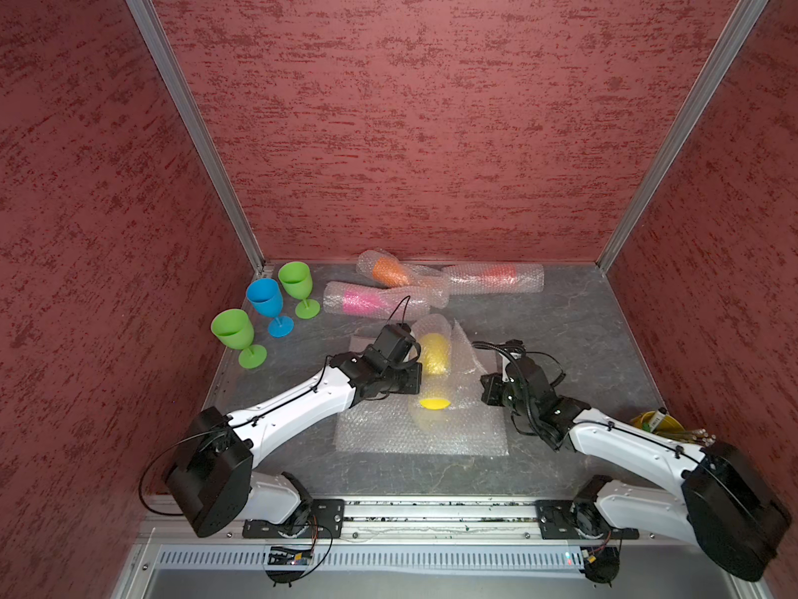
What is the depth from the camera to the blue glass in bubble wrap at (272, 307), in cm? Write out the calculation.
Edges: (257, 277), (287, 337)
Physical span ≈ 19.4 cm
Span in pixels = √((287 - 257)² + (337 - 277)²) = 67 px
Focal length ≈ 360 px
Depth = focal length · physical span / span in pixels = 360 · 19.4 / 67 = 104.2 cm
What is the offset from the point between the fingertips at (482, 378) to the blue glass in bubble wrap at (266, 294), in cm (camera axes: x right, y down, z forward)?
-56.3, -20.3, 9.8
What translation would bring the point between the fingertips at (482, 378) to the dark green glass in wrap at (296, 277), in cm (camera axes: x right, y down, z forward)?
-50.0, -25.1, 15.2
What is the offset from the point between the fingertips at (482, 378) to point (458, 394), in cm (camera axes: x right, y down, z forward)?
-6.2, 3.1, -3.2
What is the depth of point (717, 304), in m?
0.802
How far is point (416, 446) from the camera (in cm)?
84.6
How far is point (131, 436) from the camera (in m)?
0.715
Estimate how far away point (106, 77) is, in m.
0.652
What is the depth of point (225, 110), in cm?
87.7
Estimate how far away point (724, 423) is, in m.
0.788
